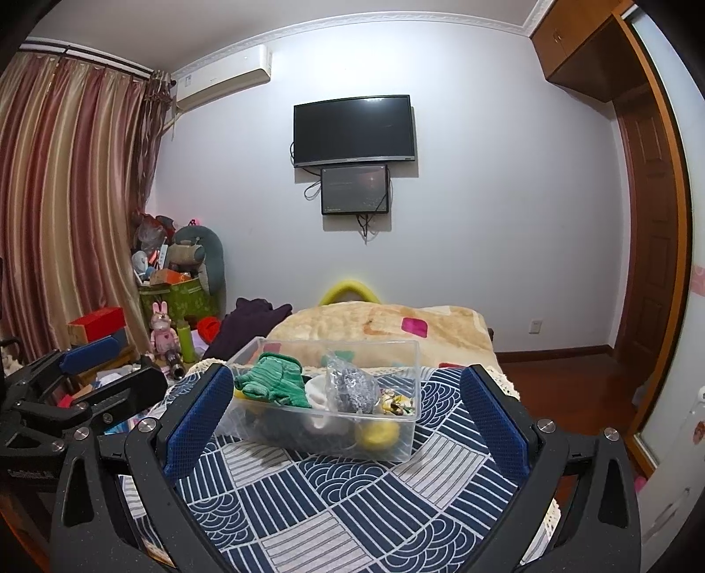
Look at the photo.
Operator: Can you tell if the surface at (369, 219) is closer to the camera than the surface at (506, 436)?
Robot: No.
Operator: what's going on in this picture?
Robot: a robot gripper is facing a clear plastic bin of odds and ends on a blue and white patterned cloth, in a bedroom with a screen on the wall.
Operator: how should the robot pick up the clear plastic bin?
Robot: grip it by the rim and keep it level
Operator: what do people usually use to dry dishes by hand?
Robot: a dish towel
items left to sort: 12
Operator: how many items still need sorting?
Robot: there are 12 items left to sort.
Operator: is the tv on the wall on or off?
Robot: off
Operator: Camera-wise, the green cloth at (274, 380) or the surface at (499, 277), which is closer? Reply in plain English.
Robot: In the comparison between the green cloth at (274, 380) and the surface at (499, 277), the closer to the camera is the green cloth at (274, 380).
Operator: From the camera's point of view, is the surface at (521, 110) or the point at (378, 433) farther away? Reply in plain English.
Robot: Between the point at (378, 433) and the surface at (521, 110), the one lying at greater depth is the surface at (521, 110).
